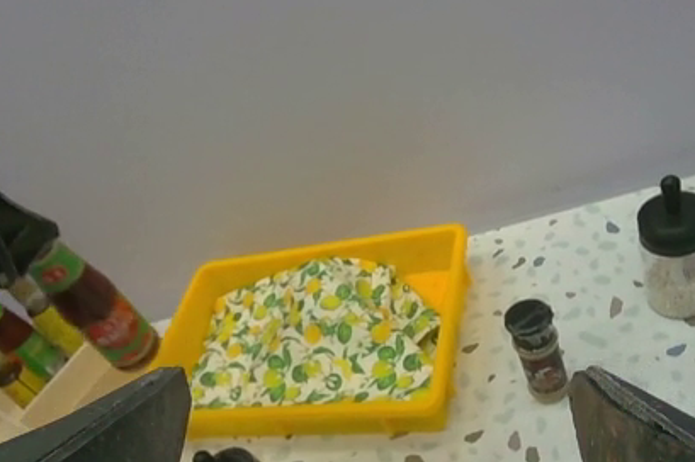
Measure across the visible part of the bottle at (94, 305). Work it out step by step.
Physical size ≈ 4.6 cm
Edges: (76, 324), (115, 286)
Size in the image = √((115 - 76)² + (324 - 286)²) = 54 px
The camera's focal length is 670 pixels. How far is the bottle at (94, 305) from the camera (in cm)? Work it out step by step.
Distance = focal length · physical size / size in the image = 670 · 4.6 / 54 = 57.1 cm
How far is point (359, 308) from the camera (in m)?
0.732
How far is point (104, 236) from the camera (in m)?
0.892
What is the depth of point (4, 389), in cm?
80.2
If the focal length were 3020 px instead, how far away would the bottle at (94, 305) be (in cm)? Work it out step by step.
Distance = focal length · physical size / size in the image = 3020 · 4.6 / 54 = 257.3 cm
